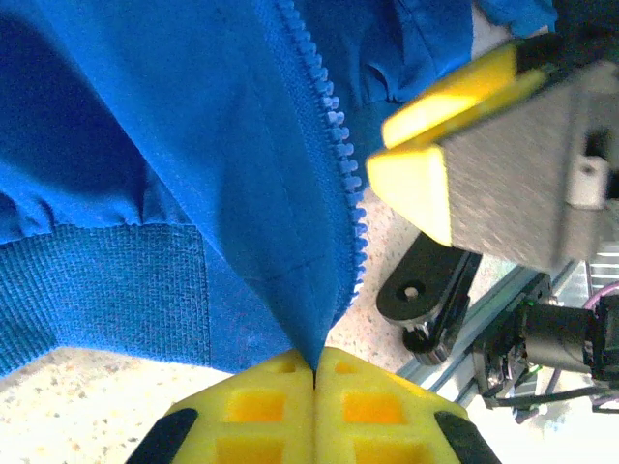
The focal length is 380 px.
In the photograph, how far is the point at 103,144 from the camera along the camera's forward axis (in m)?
0.13

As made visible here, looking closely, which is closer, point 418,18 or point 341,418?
point 341,418

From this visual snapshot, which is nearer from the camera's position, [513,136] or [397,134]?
[513,136]

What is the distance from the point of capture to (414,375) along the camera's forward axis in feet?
0.90

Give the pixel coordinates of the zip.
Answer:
(338, 156)

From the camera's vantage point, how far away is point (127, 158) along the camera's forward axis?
13.6 centimetres

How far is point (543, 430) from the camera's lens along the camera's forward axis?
1.470 feet

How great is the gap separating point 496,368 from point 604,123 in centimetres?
31.0

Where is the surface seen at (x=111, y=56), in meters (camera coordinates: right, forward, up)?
(-0.054, 0.102, 0.048)

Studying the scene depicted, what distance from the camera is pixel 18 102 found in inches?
4.46

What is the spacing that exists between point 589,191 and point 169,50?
125 millimetres

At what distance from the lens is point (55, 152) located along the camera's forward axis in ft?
0.40

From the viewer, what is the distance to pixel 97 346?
0.13 meters

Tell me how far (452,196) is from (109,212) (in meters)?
0.12

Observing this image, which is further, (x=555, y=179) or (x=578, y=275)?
(x=578, y=275)

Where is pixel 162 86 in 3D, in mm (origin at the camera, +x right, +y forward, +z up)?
(-41, 105, 41)

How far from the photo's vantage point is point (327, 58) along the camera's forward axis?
0.19m

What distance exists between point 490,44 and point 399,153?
33.7 centimetres
